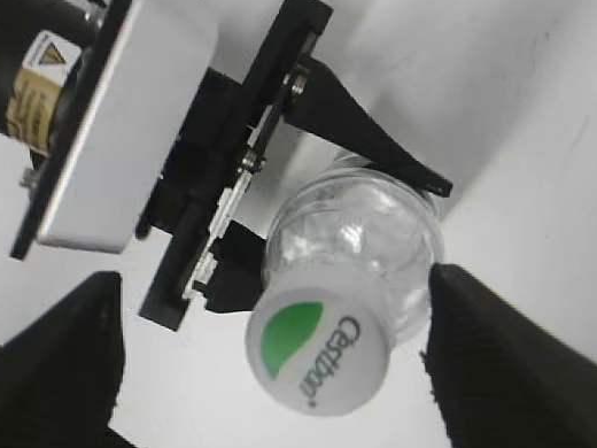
From the camera, how far is the white cap at pixel (316, 349)? Use m.
0.118 metres
distance camera the spot at (525, 169)
Use m.
0.266 metres
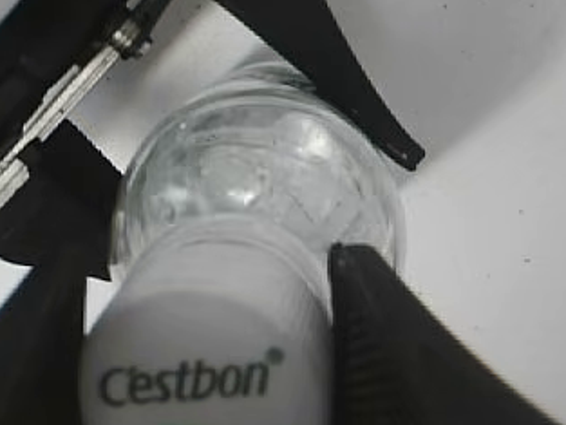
From the camera, how far is the cap at pixel (205, 404)? Use m.
0.104 metres
distance camera the spot at (391, 393)
Use m.
0.090 metres
